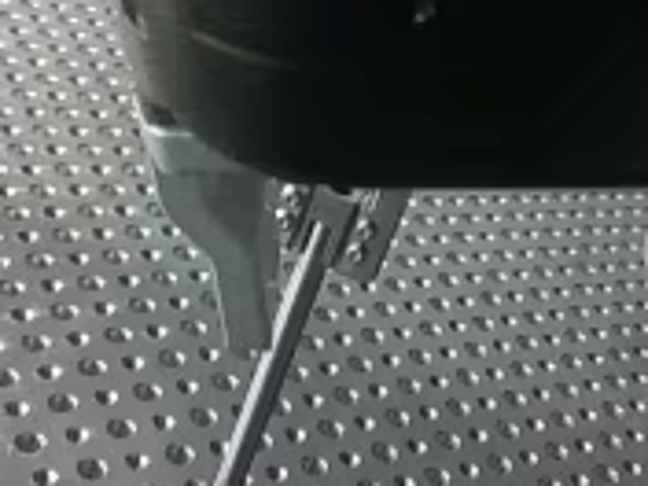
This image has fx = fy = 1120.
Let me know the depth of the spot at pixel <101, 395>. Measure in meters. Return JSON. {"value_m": 0.364}
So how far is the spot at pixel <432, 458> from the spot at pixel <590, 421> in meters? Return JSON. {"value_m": 0.080}
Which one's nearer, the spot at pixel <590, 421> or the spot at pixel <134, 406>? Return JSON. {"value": "spot at pixel <134, 406>"}
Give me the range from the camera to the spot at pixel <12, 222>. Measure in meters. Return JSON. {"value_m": 0.420}
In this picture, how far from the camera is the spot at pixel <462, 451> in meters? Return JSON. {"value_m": 0.392}
